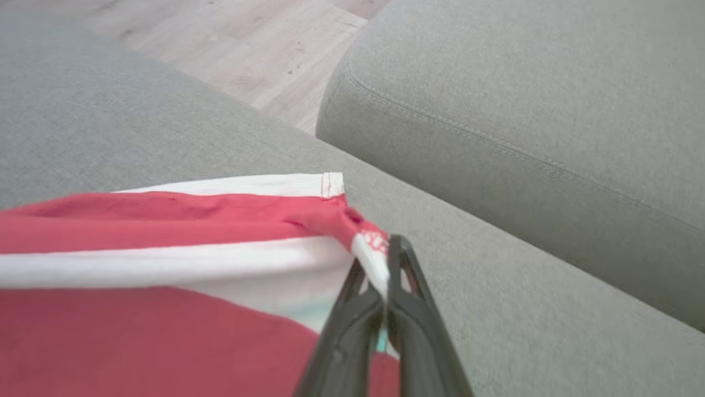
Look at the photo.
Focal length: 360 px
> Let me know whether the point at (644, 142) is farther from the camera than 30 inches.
no
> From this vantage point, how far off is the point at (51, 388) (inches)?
7 inches, roughly.
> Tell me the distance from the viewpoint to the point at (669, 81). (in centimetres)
It's about 40 centimetres away.
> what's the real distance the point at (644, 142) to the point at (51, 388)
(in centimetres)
The distance is about 51 centimetres.
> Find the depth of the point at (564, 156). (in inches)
The depth is 14 inches.
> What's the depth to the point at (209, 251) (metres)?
It's 0.20 metres away.
